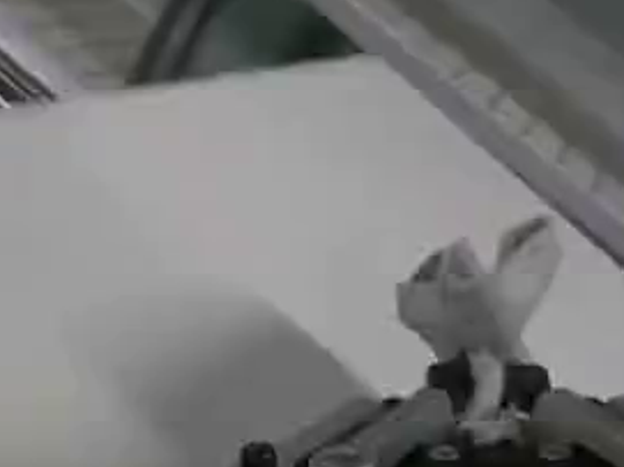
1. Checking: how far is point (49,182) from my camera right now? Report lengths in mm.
301 mm.
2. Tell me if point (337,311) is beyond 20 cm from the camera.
Yes.
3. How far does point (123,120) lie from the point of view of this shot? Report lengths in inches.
14 in.
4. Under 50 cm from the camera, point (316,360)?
Yes.
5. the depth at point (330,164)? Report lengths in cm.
44 cm.
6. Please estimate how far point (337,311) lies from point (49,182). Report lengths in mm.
125 mm.
